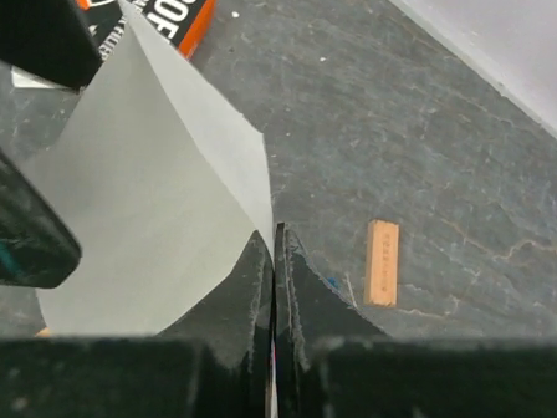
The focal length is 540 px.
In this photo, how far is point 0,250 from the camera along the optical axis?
0.324ft

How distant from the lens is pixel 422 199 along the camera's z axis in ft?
1.712

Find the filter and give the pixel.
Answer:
(154, 204)

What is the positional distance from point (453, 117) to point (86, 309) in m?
0.500

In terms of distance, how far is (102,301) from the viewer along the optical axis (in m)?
0.139

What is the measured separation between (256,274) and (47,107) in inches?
15.75

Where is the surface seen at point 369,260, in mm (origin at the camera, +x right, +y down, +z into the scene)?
(81, 45, 477)

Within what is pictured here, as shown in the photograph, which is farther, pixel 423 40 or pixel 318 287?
pixel 423 40

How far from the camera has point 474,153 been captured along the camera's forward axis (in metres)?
0.556

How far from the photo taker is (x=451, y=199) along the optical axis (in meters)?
0.531

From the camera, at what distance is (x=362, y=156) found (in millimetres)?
518

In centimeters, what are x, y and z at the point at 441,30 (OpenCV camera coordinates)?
(18.4, -20.1, 59.3)

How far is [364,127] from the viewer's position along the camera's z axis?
1.735 ft

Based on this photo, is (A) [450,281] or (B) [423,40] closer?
(A) [450,281]

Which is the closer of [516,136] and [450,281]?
[450,281]

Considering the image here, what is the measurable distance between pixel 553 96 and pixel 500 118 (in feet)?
0.221

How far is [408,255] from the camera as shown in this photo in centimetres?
49.9

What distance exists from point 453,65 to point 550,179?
16.2 centimetres
